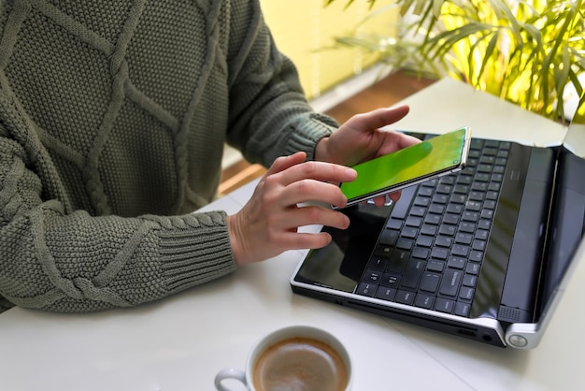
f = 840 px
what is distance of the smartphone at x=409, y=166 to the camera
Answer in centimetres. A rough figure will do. 104 centimetres
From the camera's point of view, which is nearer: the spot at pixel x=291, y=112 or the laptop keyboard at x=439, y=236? the laptop keyboard at x=439, y=236
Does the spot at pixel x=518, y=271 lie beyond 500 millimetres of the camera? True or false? true
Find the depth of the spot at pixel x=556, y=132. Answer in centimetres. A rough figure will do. 130 centimetres
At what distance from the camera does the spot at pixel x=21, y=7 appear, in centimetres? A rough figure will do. 104 centimetres
